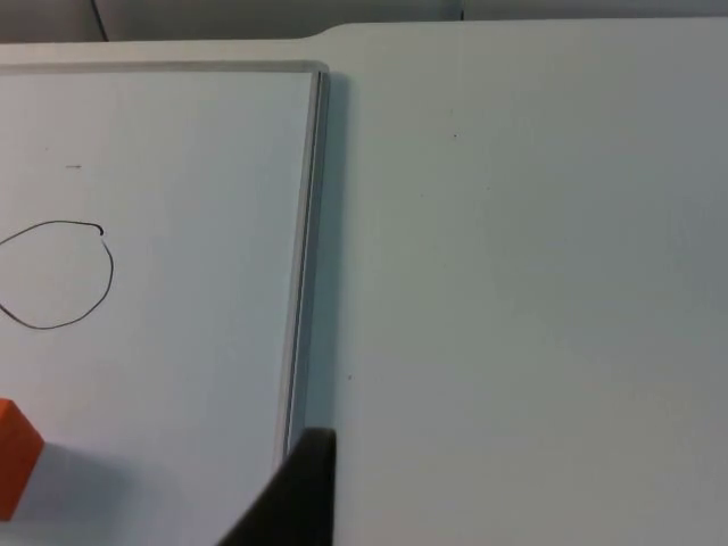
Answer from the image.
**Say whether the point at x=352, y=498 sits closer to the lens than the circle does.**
yes

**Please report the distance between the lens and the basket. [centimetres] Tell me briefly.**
I don't see any basket in this image.

